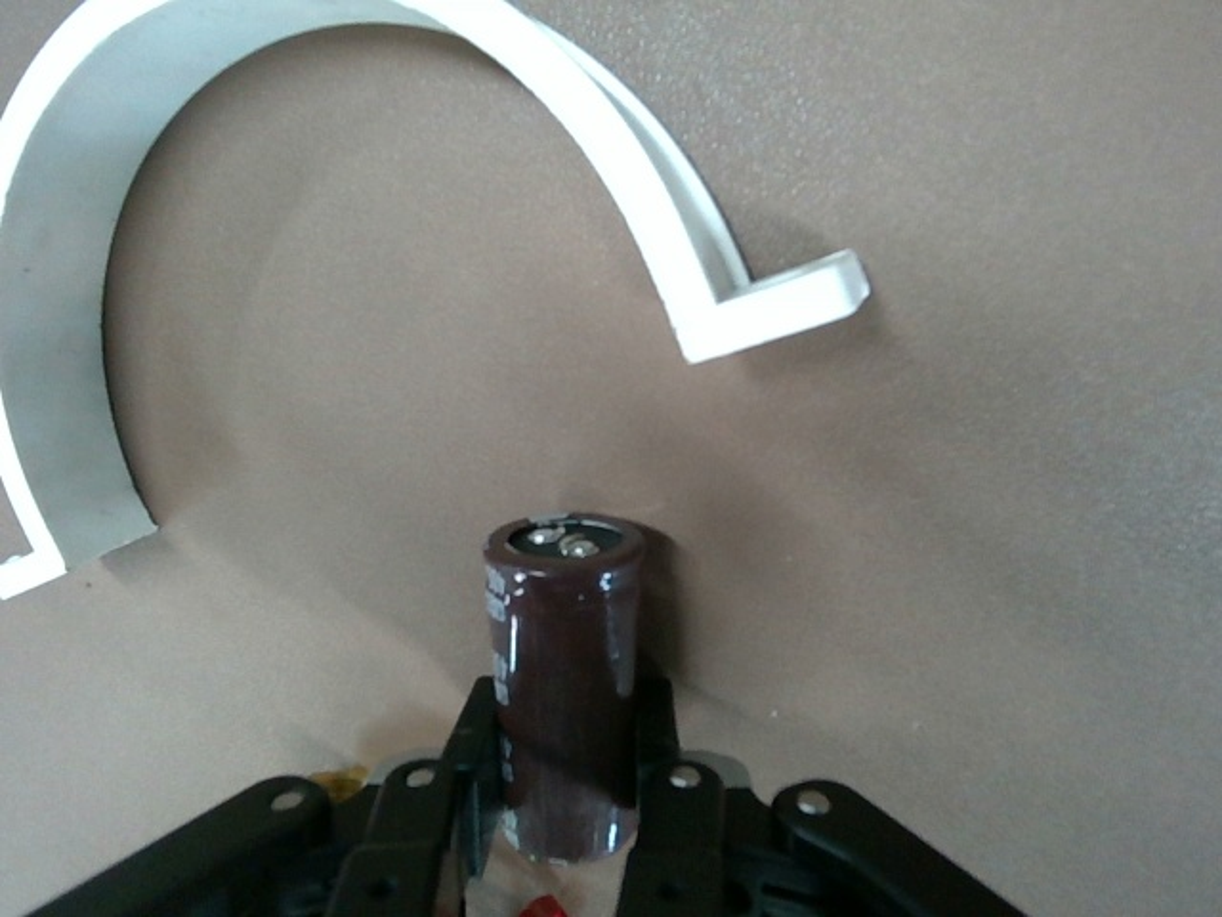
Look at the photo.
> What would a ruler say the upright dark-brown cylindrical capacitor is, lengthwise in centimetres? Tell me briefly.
6.4 cm or so.
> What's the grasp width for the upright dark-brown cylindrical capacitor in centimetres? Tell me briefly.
Around 2.6 cm across.
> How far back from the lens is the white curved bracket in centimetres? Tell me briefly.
Approximately 10.6 cm.
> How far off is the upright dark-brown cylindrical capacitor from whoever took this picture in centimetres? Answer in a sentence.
That's 13.0 cm.
